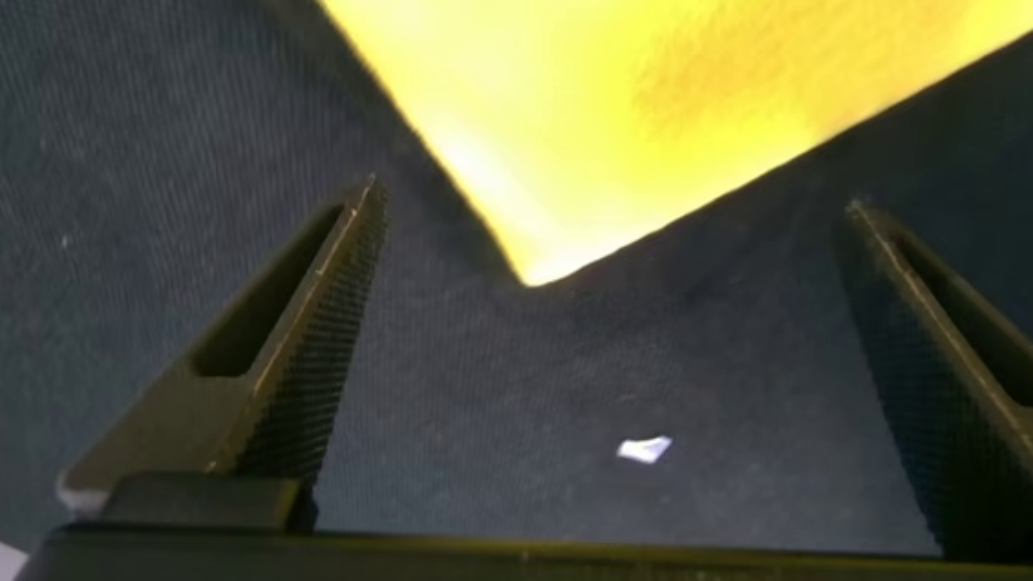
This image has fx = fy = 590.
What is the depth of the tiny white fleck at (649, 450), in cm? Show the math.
True span ≈ 1.7 cm
Endpoints: (616, 454), (667, 448)
Span in pixels = √((667 − 616)² + (454 − 448)²) = 51 px
Depth = focal length × true span / span in pixels = 590 × 1.7 / 51 = 19.7 cm
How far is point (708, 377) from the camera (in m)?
0.174
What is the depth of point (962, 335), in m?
0.087
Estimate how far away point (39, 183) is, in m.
0.153
